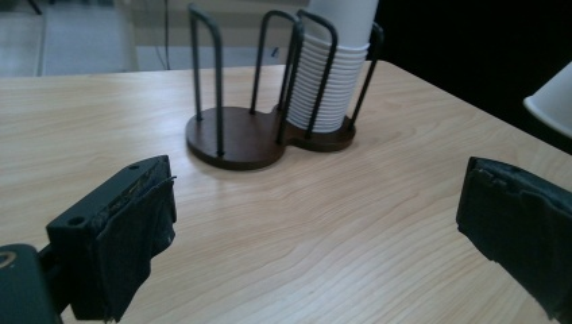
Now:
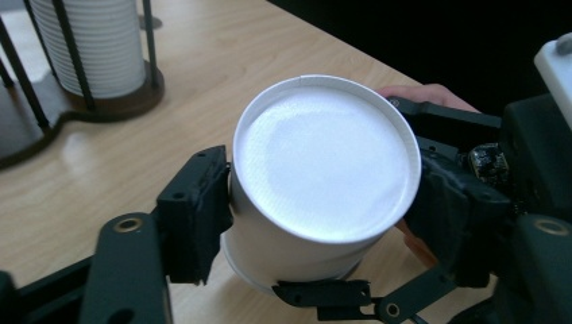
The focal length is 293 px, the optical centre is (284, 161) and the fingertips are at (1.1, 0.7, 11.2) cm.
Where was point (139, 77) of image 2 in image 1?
[341, 121]
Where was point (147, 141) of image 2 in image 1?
[348, 171]
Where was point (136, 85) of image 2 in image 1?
[338, 127]
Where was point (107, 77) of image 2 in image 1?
[326, 116]
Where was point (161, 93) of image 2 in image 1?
[354, 136]
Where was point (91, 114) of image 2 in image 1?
[307, 141]
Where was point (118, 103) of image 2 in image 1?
[325, 137]
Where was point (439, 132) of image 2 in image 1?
out of view
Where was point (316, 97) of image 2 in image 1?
out of view
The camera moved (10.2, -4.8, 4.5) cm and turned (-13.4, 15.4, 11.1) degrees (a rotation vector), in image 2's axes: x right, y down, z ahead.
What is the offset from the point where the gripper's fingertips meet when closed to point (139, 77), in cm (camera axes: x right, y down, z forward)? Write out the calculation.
In image 1: (341, 121)
Lens distortion: small
Corrected for the turn = (341, 121) rotated by (13.4, -15.4, -11.1) degrees = (247, 45)
Parallax in x = 247 - 139 = 108 px
Pixels from centre = 247 - 284 = -37 px
Depth = (focal length * move right - pixels from centre * move ahead) / parallax = (293 * 10.2 - (-37) * 4.5) / 108 = (2988.6 - (-166.5)) / 108 = 3155.1 / 108 = 29.2 cm
Right of the camera = (x - centre x) * depth / focal length = (139 - 284) * 29.2 / 293 = -14.5 cm
Down from the camera = (y - centre y) * depth / focal length = (77 - 161) * 29.2 / 293 = -8.4 cm
From the fingertips = (right, down, depth) - fingertips = (-14.5, -8.4, 29.2) - (1.1, 0.7, 11.2) = (-15.6, -9.1, 18.0) cm
Would the fingertips close on that exact spot? no
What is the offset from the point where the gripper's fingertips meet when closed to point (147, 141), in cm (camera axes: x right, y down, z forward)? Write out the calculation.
In image 1: (348, 171)
Lens distortion: small
Corrected for the turn = (348, 171) rotated by (13.4, -15.4, -11.1) degrees = (263, 97)
Parallax in x = 263 - 147 = 116 px
Pixels from centre = 263 - 284 = -21 px
Depth = (focal length * move right - pixels from centre * move ahead) / parallax = (293 * 10.2 - (-21) * 4.5) / 116 = (2988.6 - (-94.5)) / 116 = 3083.1 / 116 = 26.6 cm
Right of the camera = (x - centre x) * depth / focal length = (147 - 284) * 26.6 / 293 = -12.4 cm
Down from the camera = (y - centre y) * depth / focal length = (141 - 161) * 26.6 / 293 = -1.8 cm
From the fingertips = (right, down, depth) - fingertips = (-12.4, -1.8, 26.6) - (1.1, 0.7, 11.2) = (-13.5, -2.5, 15.4) cm
Would the fingertips close on that exact spot? no
